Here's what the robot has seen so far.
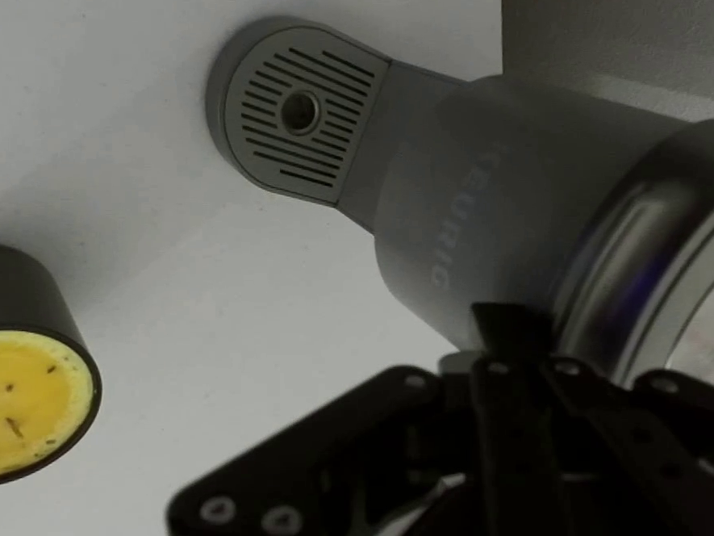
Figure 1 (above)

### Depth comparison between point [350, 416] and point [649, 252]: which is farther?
Point [649, 252]

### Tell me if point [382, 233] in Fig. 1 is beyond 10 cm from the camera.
Yes

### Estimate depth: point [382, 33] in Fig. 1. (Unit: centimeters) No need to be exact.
42 cm

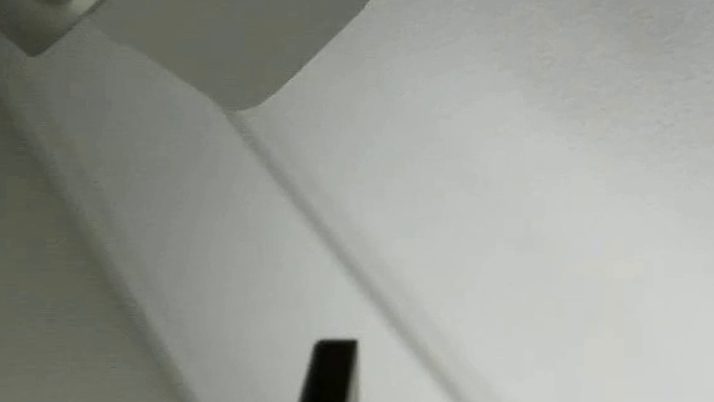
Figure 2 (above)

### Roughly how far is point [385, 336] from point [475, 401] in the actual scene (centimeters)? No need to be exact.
11 cm

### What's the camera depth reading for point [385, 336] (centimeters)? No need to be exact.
83 cm

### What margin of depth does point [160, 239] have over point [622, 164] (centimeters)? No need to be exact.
46 cm

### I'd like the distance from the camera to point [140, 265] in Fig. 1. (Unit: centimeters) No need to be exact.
40 cm

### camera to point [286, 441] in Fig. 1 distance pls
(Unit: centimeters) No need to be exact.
10 cm

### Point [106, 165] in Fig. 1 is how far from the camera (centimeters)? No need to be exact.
37 cm

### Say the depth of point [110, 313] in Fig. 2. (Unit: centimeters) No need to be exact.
114 cm

